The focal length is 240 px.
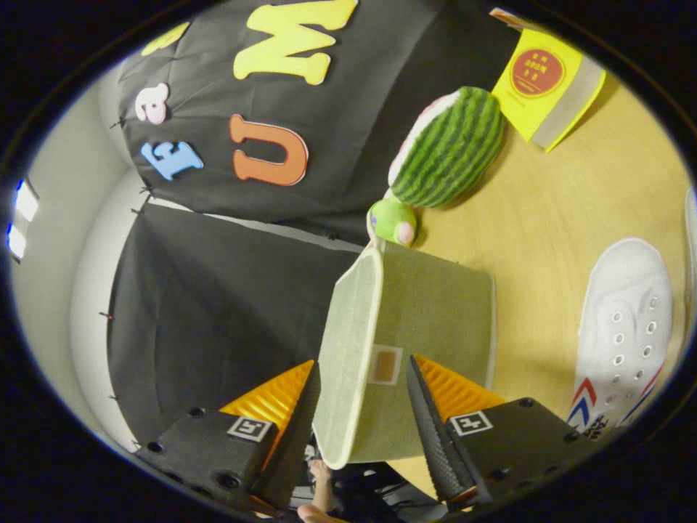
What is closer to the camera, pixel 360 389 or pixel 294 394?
pixel 294 394

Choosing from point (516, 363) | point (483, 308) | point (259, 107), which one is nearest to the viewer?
point (516, 363)

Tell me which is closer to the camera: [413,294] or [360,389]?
[360,389]

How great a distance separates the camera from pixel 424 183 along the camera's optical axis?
1.200 ft

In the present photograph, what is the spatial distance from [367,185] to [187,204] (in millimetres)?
1033

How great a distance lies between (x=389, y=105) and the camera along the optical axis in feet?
1.573

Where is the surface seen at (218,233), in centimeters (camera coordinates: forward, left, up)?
(105.2, 64.3, 16.4)

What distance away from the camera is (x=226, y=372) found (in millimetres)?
922

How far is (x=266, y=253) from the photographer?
1.044m

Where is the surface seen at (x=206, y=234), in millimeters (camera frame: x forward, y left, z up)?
(1050, 720, 160)

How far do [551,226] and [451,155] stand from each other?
18.7cm

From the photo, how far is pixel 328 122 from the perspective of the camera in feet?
1.885

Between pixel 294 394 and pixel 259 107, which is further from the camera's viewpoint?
pixel 259 107

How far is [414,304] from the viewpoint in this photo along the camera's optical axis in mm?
231

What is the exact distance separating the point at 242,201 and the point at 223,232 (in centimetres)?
20.0

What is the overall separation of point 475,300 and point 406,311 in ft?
0.317

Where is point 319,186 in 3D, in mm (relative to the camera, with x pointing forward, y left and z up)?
(833, 107, 317)

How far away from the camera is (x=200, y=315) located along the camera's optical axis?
977mm

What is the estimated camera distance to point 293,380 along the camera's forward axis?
11.1cm

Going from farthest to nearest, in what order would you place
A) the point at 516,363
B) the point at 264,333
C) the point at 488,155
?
the point at 264,333
the point at 488,155
the point at 516,363

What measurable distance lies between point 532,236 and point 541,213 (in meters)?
0.036

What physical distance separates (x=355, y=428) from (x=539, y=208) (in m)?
0.343

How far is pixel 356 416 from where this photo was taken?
0.566 ft
